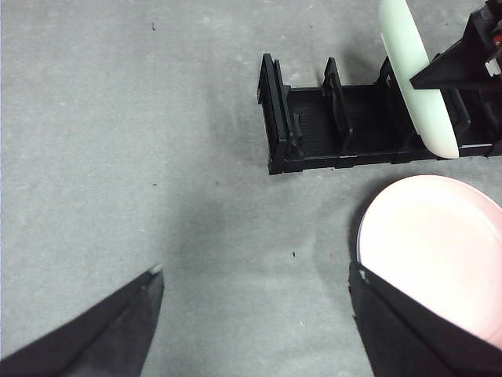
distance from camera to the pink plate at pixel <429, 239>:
42.0 centimetres.
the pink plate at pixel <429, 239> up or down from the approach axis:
Down.
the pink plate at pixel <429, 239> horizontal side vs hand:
Right.
